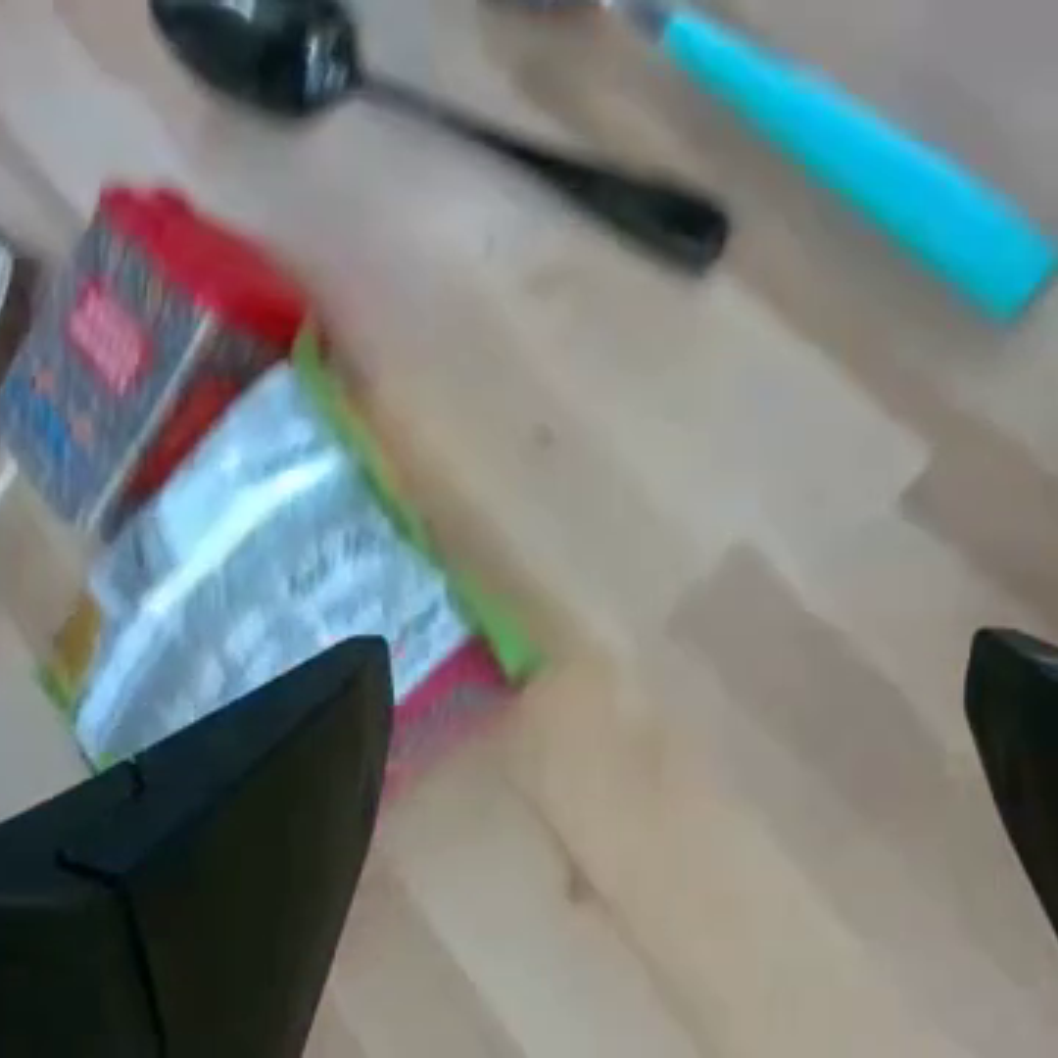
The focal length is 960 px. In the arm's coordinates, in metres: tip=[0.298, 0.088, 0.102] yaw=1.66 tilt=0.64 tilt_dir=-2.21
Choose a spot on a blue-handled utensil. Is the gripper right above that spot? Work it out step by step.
Blue-handled utensil: at (900, 180)
Going straight down, the gripper lands at: (912, 633)
Gap right in the image ≈ 0.000 m
Gap up in the image ≈ 0.095 m
Image right, in the arm's axes = (cos(yaw), sin(yaw)) = (cos(1.66), sin(1.66)) = (-0.089, 0.996)
Image up, in the arm's axes = (-sin(yaw), cos(yaw)) = (-0.996, -0.089)
Move = gap right × image right + gap up × image up = 0.000 × (-0.089, 0.996) + 0.095 × (-0.996, -0.089) = (-0.095, -0.008) m
New position = tip + move = (0.298, 0.088) + (-0.095, -0.008) = (0.203, 0.080) m
Length of the move = √((-0.095)² + (-0.008)²) = 0.095 m
Lined up (within 0.02 m)? 0.095 ≥ 0.02, so no
